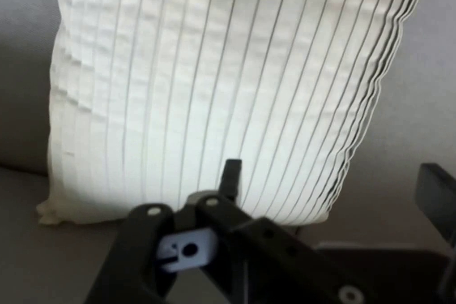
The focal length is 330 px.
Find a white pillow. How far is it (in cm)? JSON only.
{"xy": [181, 94], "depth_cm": 23.0}
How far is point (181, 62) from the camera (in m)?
0.222
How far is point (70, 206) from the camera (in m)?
0.277
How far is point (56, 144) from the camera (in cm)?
25.0
